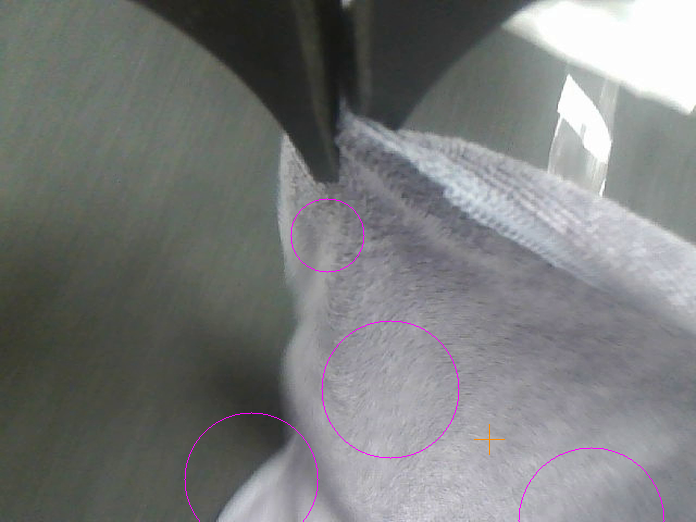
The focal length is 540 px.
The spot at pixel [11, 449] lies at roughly 27.2 cm from the camera.
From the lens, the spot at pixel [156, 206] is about 30.5 cm away.
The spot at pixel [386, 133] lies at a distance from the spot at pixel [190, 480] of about 25.4 cm.
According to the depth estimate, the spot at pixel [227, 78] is 32.7 cm from the camera.
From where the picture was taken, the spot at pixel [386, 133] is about 9.4 cm away.
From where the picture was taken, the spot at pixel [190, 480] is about 29.1 cm away.
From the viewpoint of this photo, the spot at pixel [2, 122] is 29.0 cm away.
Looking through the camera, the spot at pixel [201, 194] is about 31.3 cm away.
